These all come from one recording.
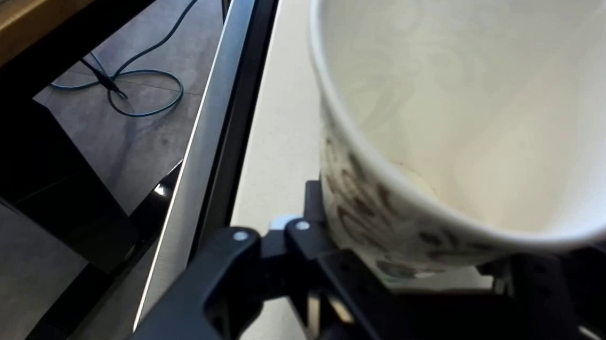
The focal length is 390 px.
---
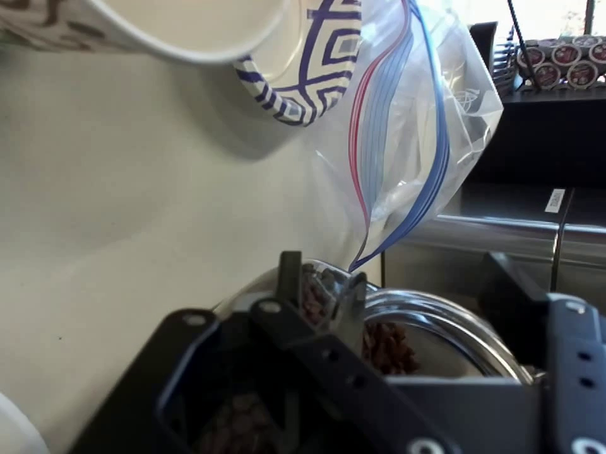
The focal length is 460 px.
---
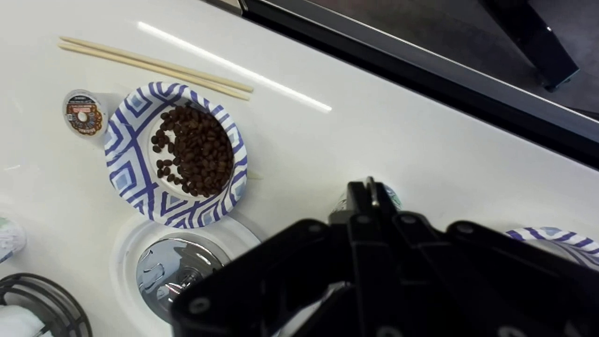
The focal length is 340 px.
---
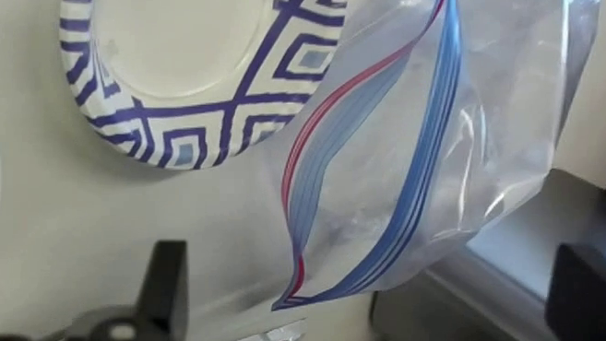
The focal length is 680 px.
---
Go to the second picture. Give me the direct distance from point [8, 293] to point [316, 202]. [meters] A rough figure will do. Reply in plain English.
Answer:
The distance of point [8, 293] from point [316, 202] is about 0.23 meters.
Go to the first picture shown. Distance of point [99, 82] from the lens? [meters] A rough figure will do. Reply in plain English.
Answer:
Looking through the camera, point [99, 82] is about 1.18 meters away.
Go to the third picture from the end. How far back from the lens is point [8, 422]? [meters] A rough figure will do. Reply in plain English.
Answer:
In camera coordinates, point [8, 422] has a depth of 0.17 meters.
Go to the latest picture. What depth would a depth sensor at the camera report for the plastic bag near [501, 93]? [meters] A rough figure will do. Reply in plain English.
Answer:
The distance from the camera to the plastic bag near [501, 93] comes out to 0.40 meters.
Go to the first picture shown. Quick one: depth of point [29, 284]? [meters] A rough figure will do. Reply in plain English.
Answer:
The camera is separated from point [29, 284] by 0.91 meters.
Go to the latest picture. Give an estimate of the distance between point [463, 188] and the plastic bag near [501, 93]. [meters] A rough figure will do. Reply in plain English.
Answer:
Going straight from point [463, 188] to the plastic bag near [501, 93] covers 0.06 meters.
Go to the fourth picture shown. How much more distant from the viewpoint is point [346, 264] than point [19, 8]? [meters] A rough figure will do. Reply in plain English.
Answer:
The depth gap between point [19, 8] and the farther point [346, 264] is 0.10 meters.
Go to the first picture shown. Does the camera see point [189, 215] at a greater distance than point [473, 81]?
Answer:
Yes.
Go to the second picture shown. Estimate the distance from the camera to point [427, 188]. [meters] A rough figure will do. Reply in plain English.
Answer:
The camera sees point [427, 188] at a depth of 0.34 meters.
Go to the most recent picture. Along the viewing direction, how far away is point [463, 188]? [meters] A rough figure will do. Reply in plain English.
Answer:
Seen from the camera, point [463, 188] lies at a depth of 0.39 meters.
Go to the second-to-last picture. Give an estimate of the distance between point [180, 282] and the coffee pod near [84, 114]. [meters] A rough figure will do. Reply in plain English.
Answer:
The vector from point [180, 282] to the coffee pod near [84, 114] has a length of 0.22 meters.
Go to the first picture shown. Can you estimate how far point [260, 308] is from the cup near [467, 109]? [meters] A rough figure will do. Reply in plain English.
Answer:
Measured in 3D, the distance from the cup near [467, 109] to point [260, 308] is 0.10 meters.
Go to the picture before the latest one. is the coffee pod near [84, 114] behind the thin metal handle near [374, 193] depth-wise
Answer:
Yes.
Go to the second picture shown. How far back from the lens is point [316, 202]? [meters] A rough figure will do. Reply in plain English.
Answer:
Along the camera's viewing axis, point [316, 202] is 0.37 meters out.
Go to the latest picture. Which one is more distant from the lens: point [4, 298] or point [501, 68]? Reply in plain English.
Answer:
From the camera's viewpoint, the farther of point [4, 298] and point [501, 68] is point [501, 68].
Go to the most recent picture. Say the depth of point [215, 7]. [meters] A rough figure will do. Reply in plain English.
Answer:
The depth at point [215, 7] is 0.35 meters.
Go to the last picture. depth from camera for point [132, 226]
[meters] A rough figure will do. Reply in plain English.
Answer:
Point [132, 226] lies at roughly 0.37 meters from the camera.
